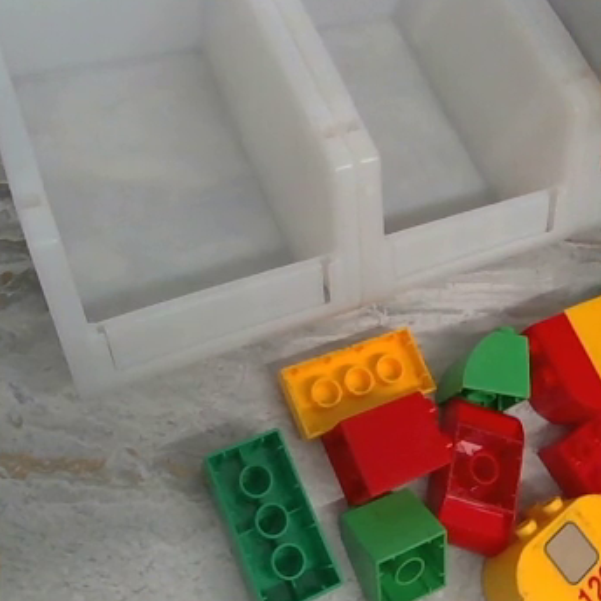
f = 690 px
> how much further forward from the gripper tips to the green brick at (264,505)
Reply in plain English.
About 0.130 metres, forward only.
> Tell me whether the green cube at (490,378) sits left of the fingers. (Y/N)
N.
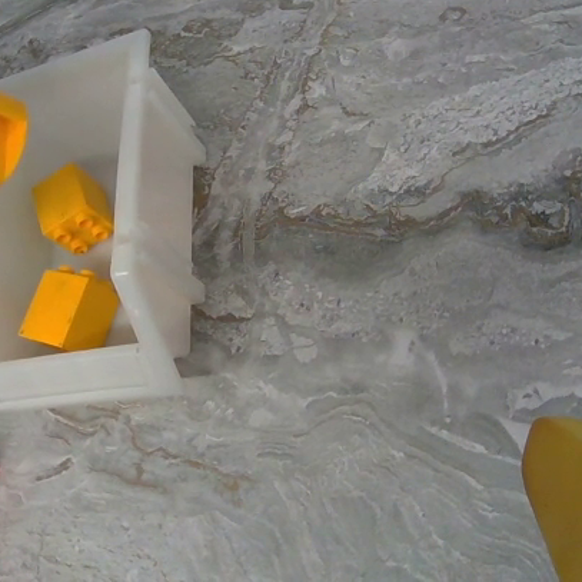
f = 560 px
> how much further forward from the gripper tips to the lego at (73,209)
Reply in plain English.
About 0.227 metres, forward only.
> Tell me whether the lego at (73,209) sits left of the fingers. (Y/N)
Y.
